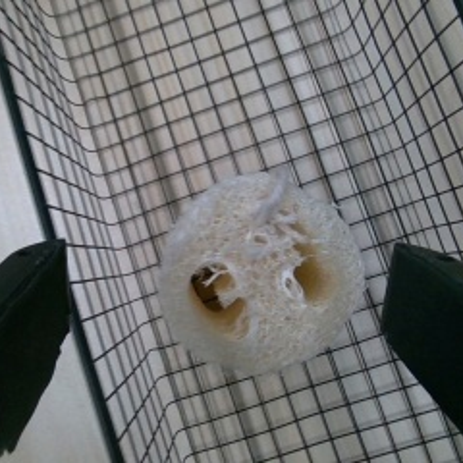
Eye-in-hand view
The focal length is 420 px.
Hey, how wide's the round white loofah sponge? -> 6.1 centimeters, roughly.
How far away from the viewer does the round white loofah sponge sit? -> It's about 12.6 centimeters away.
